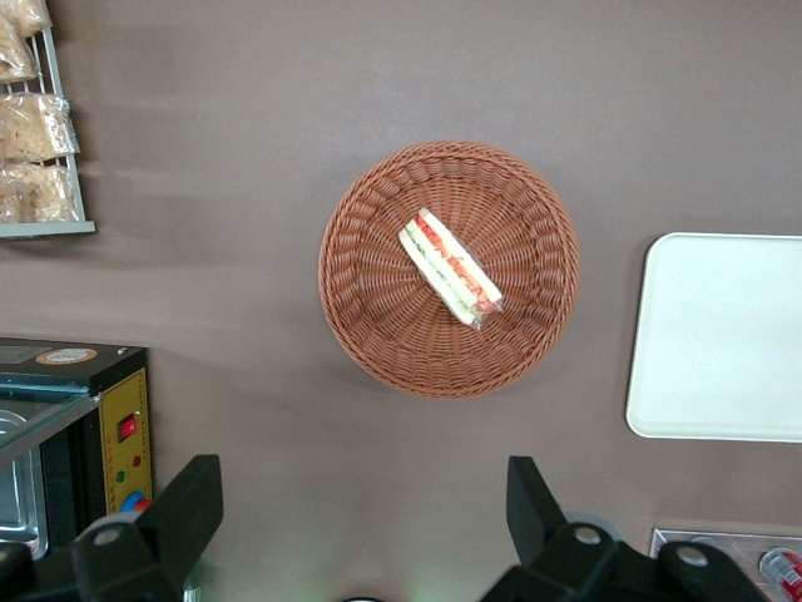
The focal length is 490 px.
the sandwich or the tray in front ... sandwich
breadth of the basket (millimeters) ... 292
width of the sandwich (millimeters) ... 52
